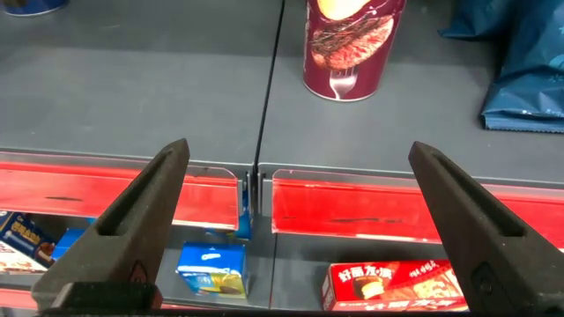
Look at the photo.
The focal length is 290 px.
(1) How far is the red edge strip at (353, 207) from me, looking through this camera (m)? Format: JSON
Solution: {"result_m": 0.199}
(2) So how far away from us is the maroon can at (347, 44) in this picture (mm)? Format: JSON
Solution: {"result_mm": 212}
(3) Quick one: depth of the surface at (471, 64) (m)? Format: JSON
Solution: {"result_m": 0.283}
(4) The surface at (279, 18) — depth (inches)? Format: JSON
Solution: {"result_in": 13.6}
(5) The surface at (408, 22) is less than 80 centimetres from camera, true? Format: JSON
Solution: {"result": true}
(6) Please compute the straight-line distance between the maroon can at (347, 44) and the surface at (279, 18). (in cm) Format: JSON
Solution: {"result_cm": 16.7}
